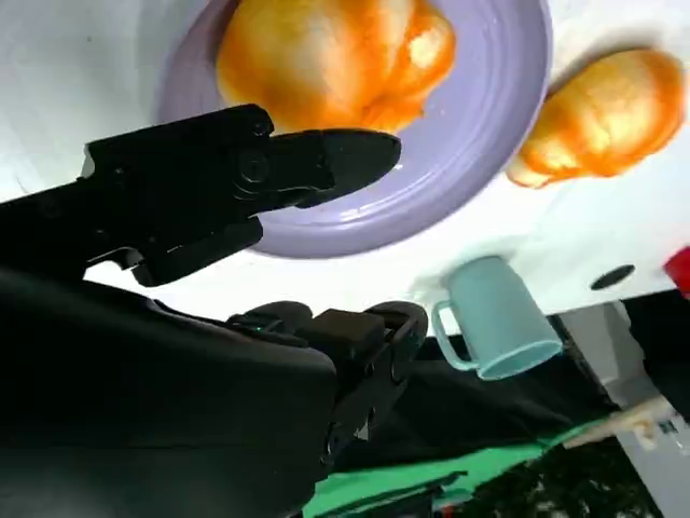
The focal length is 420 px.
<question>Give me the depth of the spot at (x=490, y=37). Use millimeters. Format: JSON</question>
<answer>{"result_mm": 204}</answer>
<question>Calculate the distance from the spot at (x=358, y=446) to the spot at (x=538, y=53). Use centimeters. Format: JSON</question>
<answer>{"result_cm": 71}</answer>
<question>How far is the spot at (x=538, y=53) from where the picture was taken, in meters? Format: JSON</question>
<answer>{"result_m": 0.20}</answer>
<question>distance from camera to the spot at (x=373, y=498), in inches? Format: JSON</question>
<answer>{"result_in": 35}</answer>
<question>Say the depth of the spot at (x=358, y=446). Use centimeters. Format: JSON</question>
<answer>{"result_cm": 76}</answer>
